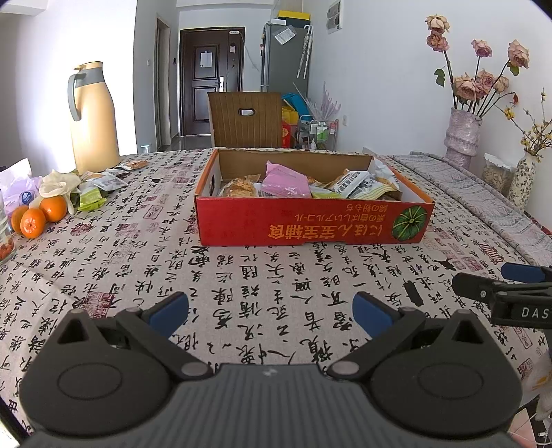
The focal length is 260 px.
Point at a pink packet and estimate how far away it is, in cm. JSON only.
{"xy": [282, 182], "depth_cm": 35.1}
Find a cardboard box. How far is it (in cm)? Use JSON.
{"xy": [227, 221], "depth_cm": 30.4}
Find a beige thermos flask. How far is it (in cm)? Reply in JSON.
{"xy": [90, 101], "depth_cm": 47.6}
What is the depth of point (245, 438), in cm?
3.7
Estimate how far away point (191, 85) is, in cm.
400.9
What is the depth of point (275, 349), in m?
0.202
